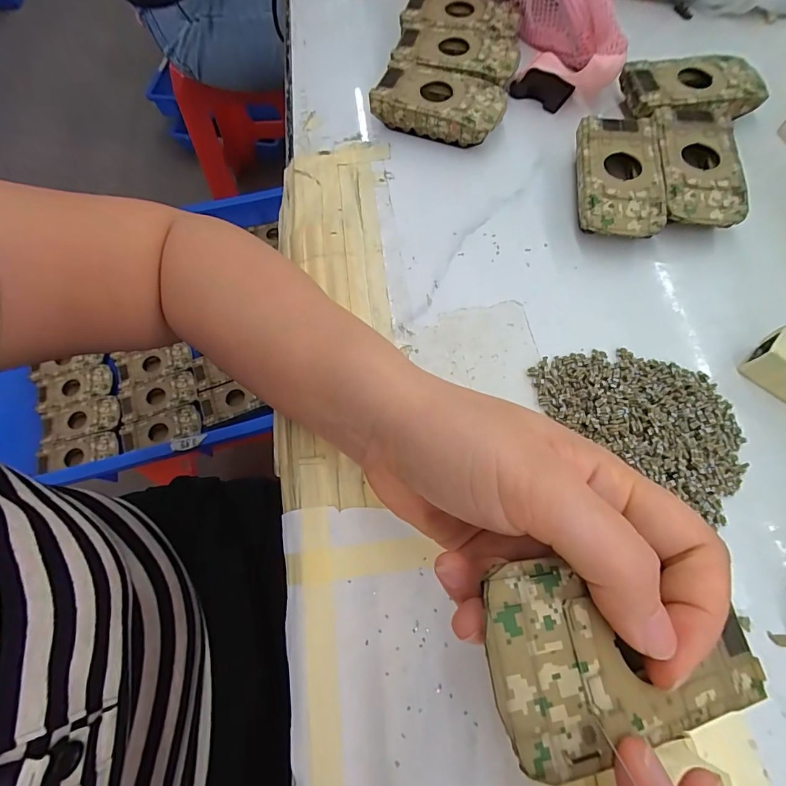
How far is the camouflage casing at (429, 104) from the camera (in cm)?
31.8
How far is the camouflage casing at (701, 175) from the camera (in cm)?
28.2
